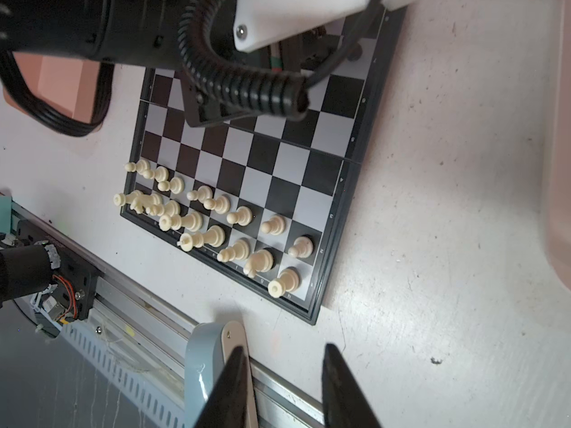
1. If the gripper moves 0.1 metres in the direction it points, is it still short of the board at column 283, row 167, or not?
yes
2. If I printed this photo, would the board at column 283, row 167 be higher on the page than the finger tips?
yes
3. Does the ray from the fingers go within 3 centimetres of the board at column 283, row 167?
yes
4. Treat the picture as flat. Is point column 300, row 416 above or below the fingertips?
below
